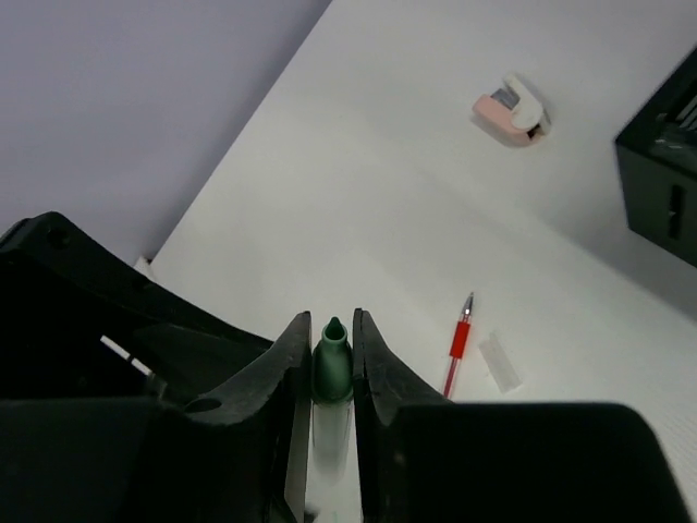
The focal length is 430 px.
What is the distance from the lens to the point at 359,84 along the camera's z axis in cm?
49.5

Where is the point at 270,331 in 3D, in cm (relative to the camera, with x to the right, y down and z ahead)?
(-8.8, 7.3, 47.3)

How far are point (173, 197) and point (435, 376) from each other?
1.572ft

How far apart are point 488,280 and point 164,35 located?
46.8cm

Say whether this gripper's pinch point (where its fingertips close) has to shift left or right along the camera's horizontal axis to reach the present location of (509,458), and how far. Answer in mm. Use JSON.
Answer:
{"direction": "right", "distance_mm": 17}

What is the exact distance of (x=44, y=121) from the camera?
49.2 cm

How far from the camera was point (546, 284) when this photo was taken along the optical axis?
0.324 metres

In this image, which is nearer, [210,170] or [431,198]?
[431,198]

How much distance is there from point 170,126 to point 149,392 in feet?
1.555

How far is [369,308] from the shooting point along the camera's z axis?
40.7 cm

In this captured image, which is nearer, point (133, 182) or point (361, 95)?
point (361, 95)

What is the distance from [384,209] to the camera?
1.402ft

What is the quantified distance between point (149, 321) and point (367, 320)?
8.7cm

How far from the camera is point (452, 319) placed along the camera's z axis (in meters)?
0.358

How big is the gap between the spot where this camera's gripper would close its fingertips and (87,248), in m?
0.096

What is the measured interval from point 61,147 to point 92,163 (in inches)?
1.49

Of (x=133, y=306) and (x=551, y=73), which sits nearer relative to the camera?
(x=133, y=306)

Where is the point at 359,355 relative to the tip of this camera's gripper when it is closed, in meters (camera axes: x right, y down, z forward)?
(0.007, 0.002, -0.048)

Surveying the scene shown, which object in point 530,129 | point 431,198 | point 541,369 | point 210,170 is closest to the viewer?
point 541,369

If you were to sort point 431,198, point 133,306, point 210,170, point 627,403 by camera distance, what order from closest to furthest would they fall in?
1. point 133,306
2. point 627,403
3. point 431,198
4. point 210,170

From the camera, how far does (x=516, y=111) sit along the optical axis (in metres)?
0.346

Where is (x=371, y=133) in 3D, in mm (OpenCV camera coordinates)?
(23, -142, 465)

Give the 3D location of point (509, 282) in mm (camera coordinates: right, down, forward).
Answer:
(125, 14, 340)

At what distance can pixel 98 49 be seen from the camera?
0.481 m

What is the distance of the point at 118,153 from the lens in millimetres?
559

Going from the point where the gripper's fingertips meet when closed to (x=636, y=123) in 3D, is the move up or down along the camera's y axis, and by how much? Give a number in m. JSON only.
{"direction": "up", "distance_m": 0.085}

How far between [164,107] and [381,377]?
1.899ft
